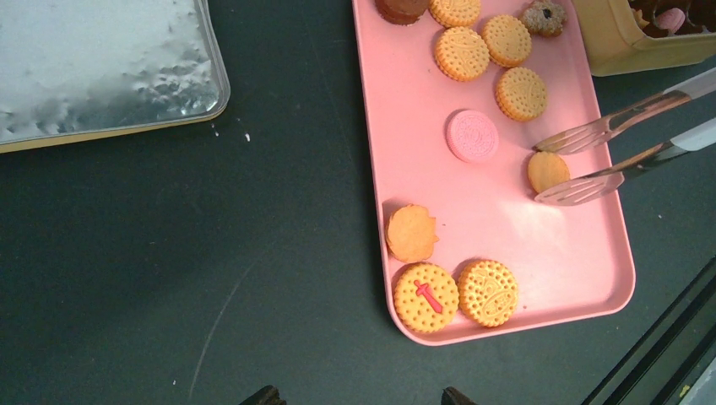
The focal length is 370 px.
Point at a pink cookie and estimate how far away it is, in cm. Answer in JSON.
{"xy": [473, 141], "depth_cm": 29.5}
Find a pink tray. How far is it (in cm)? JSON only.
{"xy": [562, 249], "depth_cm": 30.4}
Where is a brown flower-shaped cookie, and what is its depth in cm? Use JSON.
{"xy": [543, 17], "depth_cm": 33.3}
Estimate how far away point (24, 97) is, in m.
0.22
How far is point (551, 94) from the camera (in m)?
0.33
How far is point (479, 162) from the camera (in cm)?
29.8
